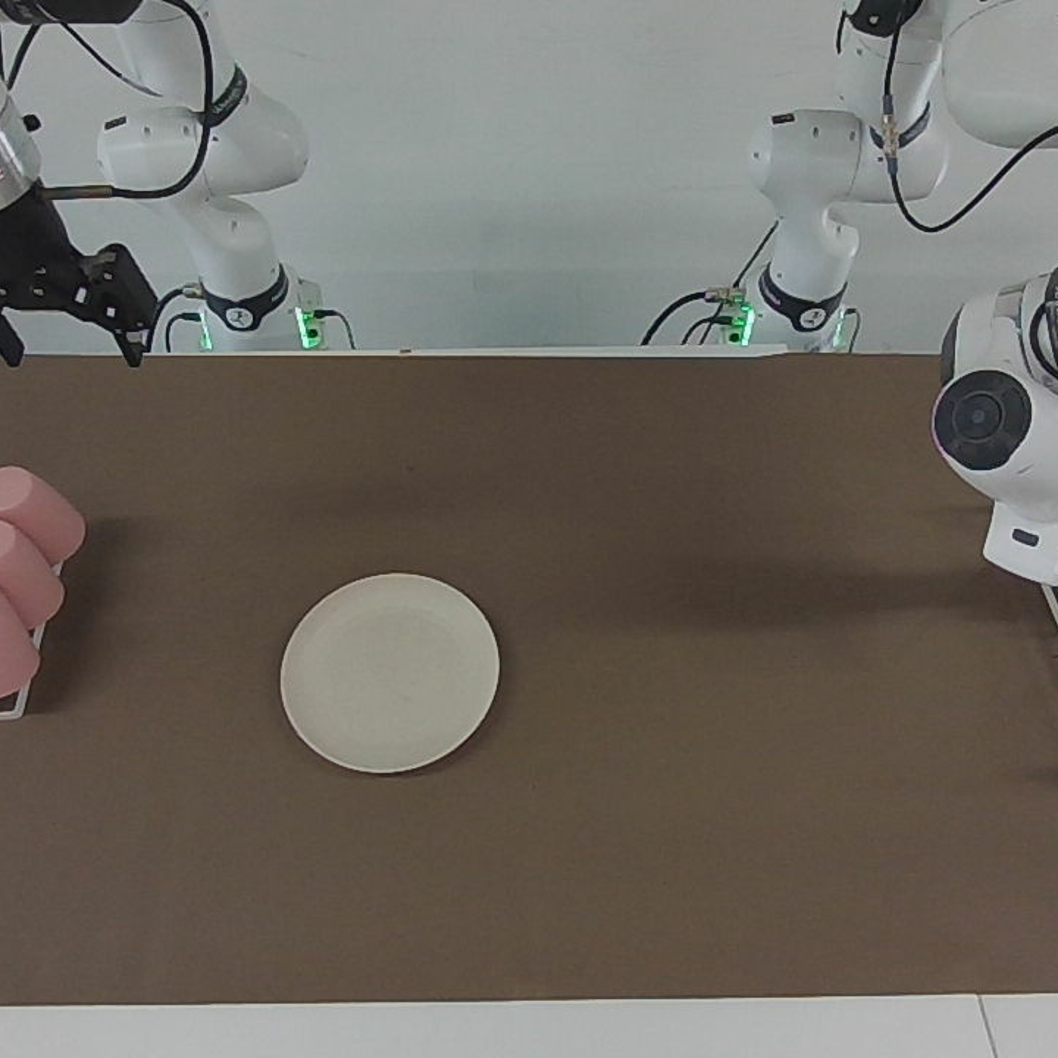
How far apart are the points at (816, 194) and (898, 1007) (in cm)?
91.9
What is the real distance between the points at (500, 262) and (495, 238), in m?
0.057
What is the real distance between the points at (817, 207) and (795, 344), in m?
0.234
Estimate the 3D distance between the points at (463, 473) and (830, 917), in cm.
63.1
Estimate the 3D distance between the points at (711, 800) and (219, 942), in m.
0.477
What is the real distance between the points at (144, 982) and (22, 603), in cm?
37.8
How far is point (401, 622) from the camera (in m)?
0.992
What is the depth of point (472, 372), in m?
1.233
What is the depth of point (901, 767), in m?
0.910
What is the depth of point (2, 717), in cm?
92.2
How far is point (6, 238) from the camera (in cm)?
55.5
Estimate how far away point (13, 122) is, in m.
0.525
